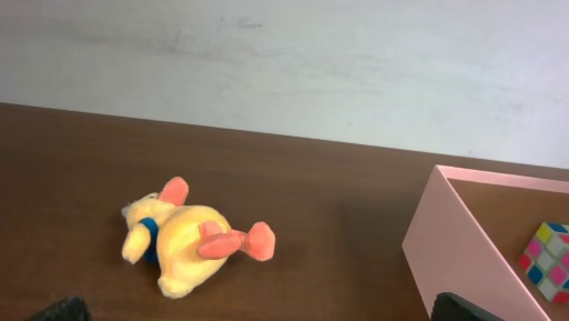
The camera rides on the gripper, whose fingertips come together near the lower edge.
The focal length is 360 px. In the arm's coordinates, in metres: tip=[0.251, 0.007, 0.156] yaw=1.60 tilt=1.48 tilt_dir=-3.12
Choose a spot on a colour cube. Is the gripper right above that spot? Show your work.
Colour cube: at (568, 258)
Going straight down, the gripper lands: below the picture
Gap right in the picture ≈ 0.300 m
Gap up in the picture ≈ 0.182 m
Picture right, in the arm's axes = (cos(yaw), sin(yaw)) = (cos(1.60), sin(1.60)) = (-0.029, 1.000)
Picture up, in the arm's axes = (-sin(yaw), cos(yaw)) = (-1.000, -0.029)
Move = gap right × picture right + gap up × picture up = 0.300 × (-0.029, 1.000) + 0.182 × (-1.000, -0.029) = (-0.191, 0.295) m
Target = tip + move = (0.251, 0.007) + (-0.191, 0.295) = (0.060, 0.302) m
Distance to move = √((-0.191)² + 0.295²) = 0.351 m
Lined up (within 0.02 m)? 0.351 ≥ 0.02, so no
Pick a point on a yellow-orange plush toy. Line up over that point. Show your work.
Yellow-orange plush toy: at (184, 237)
Going straight down, the gripper lands: below the picture
Gap right in the picture ≈ -0.047 m
Gap up in the picture ≈ 0.166 m
Picture right, in the arm's axes = (cos(yaw), sin(yaw)) = (cos(1.60), sin(1.60)) = (-0.029, 1.000)
Picture up, in the arm's axes = (-sin(yaw), cos(yaw)) = (-1.000, -0.029)
Move = gap right × picture right + gap up × picture up = -0.047 × (-0.029, 1.000) + 0.166 × (-1.000, -0.029) = (-0.165, -0.052) m
Target = tip + move = (0.251, 0.007) + (-0.165, -0.052) = (0.086, -0.045) m
Distance to move = √((-0.165)² + (-0.052)²) = 0.173 m
Lined up to begin with (within 0.02 m)? 0.173 ≥ 0.02, so no
